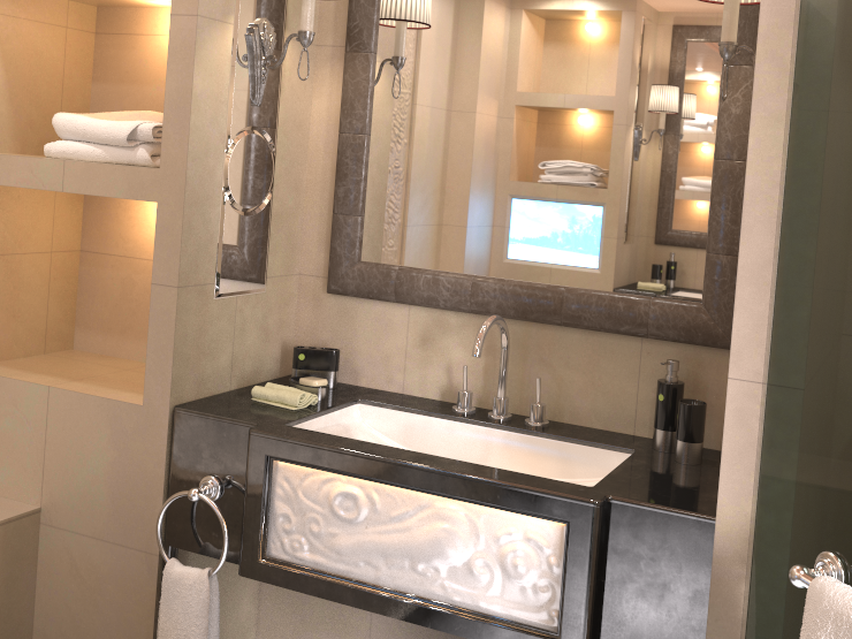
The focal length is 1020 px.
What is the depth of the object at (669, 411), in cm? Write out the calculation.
Edges: (672, 359), (665, 453)
Actual size ~ 22.0 cm
Apparent size = sqrt((672 - 665)**2 + (453 - 359)**2) = 94 px
Distance from the camera = focal length * actual size / apparent size = 1020 * 22.0 / 94 = 238.7 cm
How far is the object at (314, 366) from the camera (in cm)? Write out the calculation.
Edges: (292, 367), (338, 367)
Actual size ~ 12.4 cm
Apparent size = 338 - 292 = 46 px
Distance from the camera = focal length * actual size / apparent size = 1020 * 12.4 / 46 = 275.0 cm
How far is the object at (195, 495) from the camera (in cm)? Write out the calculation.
Edges: (208, 475), (208, 575)
Actual size ~ 22.8 cm
Apparent size = 575 - 475 = 100 px
Distance from the camera = focal length * actual size / apparent size = 1020 * 22.8 / 100 = 232.6 cm
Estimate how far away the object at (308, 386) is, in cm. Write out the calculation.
Edges: (292, 381), (328, 381)
Actual size ~ 9.2 cm
Apparent size = 328 - 292 = 36 px
Distance from the camera = focal length * actual size / apparent size = 1020 * 9.2 / 36 = 260.7 cm
